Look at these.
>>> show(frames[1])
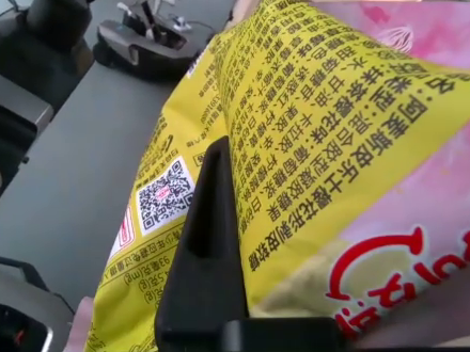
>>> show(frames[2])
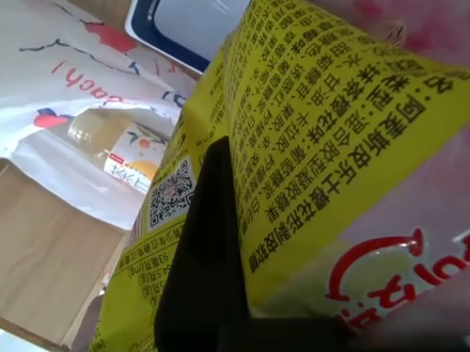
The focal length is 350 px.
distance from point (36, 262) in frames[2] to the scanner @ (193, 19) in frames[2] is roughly 64.7 centimetres
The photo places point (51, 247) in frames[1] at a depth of 112.2 centimetres.
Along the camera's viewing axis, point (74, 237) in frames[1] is 119.1 centimetres out.
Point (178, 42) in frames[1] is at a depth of 233.2 centimetres.
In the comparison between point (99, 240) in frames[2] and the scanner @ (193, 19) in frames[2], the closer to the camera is the scanner @ (193, 19) in frames[2].
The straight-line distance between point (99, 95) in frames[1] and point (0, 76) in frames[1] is 151.5 centimetres.
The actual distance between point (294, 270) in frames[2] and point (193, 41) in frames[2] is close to 18.1 centimetres.
